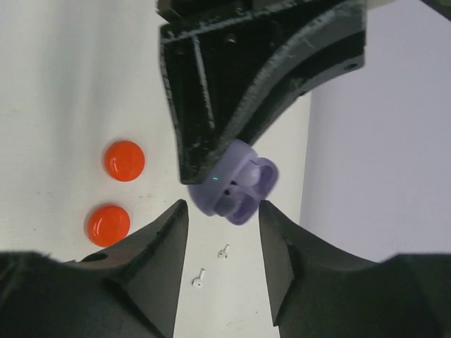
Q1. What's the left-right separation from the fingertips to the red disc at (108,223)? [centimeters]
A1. Left: 13.2 cm.

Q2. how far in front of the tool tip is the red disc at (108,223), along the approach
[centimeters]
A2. 6.8 cm.

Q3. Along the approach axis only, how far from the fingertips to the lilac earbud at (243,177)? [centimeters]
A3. 1.4 cm.

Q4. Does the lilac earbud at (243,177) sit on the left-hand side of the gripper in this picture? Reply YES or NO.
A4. NO.

